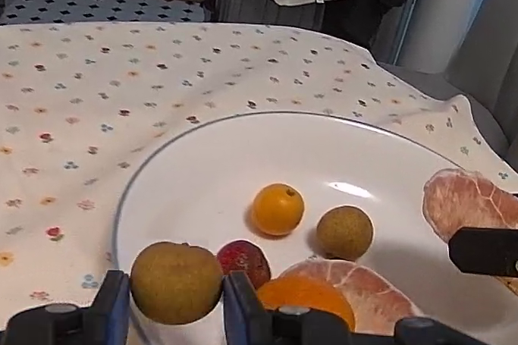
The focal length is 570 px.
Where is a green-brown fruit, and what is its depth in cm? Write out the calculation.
Location: (174, 279)
Opposite edges: (171, 324), (179, 244)
Span in pixels = sqrt((179 - 171)^2 + (324 - 244)^2) = 80 px
True span: about 2.2 cm
Distance = focal length * true span / span in pixels = 570 * 2.2 / 80 = 15.7 cm
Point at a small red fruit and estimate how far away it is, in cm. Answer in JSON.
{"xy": [242, 255], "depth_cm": 22.9}
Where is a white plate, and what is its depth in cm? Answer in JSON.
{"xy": [191, 193], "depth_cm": 26.1}
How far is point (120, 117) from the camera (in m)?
0.349
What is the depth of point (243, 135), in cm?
28.9
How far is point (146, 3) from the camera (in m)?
2.344
